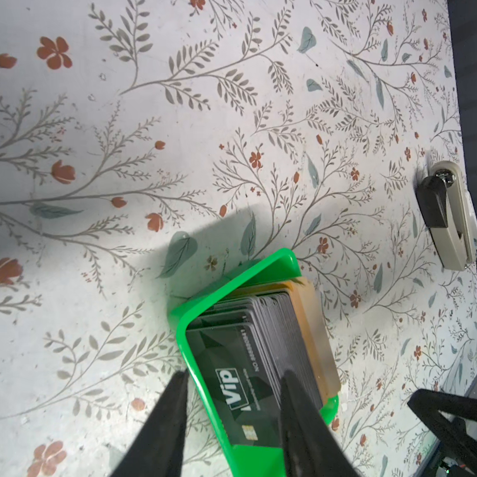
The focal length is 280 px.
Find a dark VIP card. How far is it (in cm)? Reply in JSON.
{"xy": [225, 350], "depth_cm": 17.0}
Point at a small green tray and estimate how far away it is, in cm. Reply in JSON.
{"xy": [278, 267], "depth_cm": 19.3}
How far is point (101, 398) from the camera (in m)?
0.159
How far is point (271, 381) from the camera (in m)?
0.167
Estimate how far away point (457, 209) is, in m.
0.393
